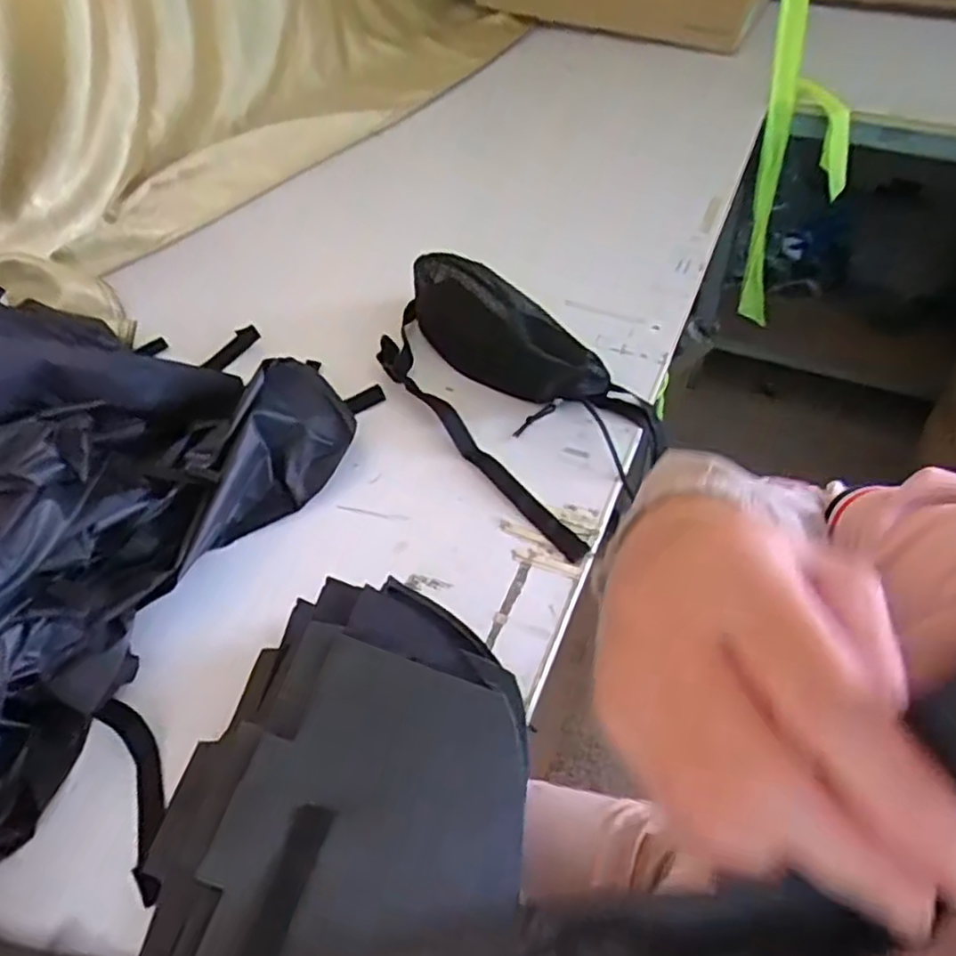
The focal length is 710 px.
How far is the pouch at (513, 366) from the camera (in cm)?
77.1
